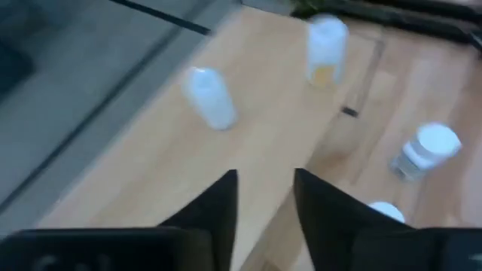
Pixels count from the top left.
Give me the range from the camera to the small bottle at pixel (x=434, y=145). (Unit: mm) 269
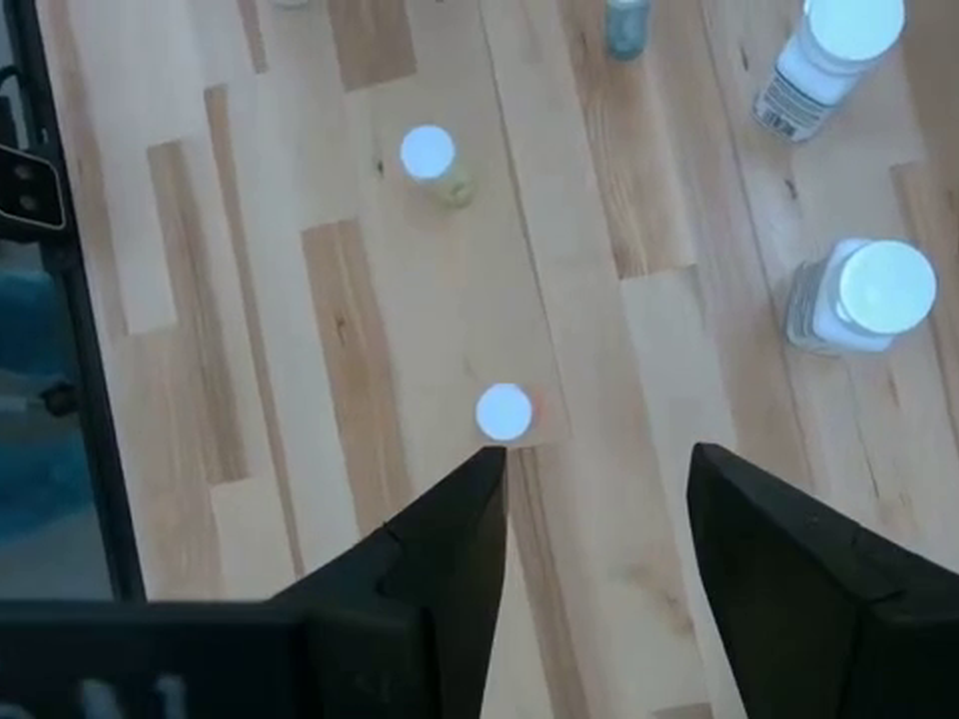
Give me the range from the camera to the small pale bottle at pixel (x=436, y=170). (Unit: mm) 314
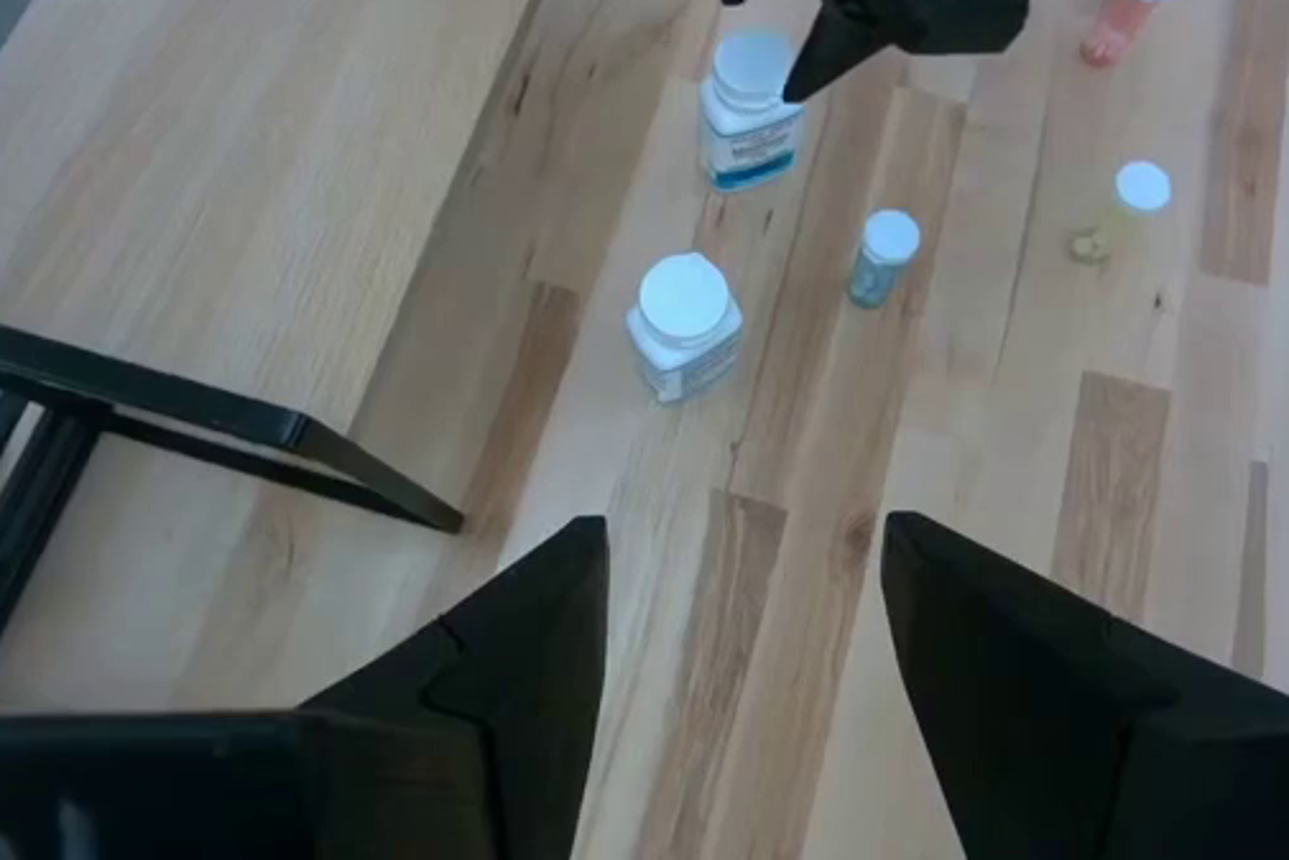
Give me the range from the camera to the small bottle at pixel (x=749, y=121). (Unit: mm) 409
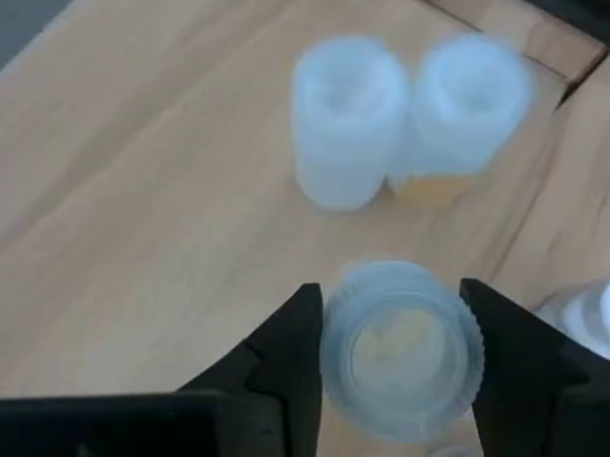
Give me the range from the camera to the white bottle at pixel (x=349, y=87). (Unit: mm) 119
